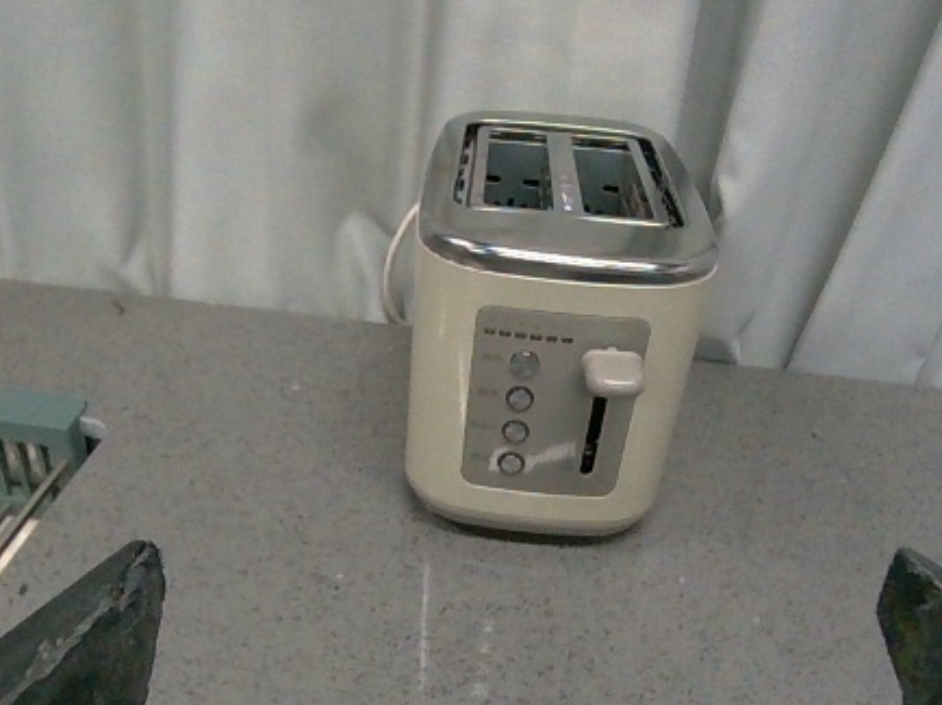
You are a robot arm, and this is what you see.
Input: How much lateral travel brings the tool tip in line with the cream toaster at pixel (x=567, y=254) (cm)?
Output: 5 cm to the right
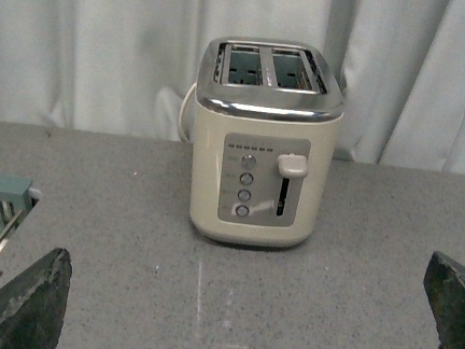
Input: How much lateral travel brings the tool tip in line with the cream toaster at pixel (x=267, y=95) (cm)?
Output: 5 cm to the right
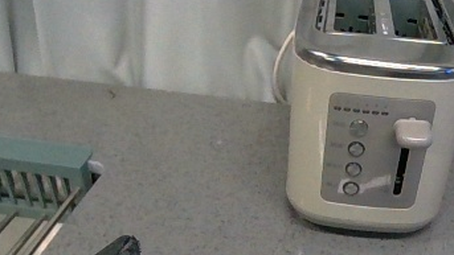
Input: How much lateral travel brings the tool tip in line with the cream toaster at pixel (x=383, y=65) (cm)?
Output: 5 cm to the right
